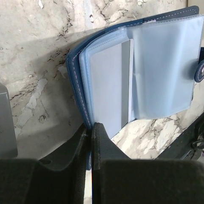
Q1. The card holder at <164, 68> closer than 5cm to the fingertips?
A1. Nope.

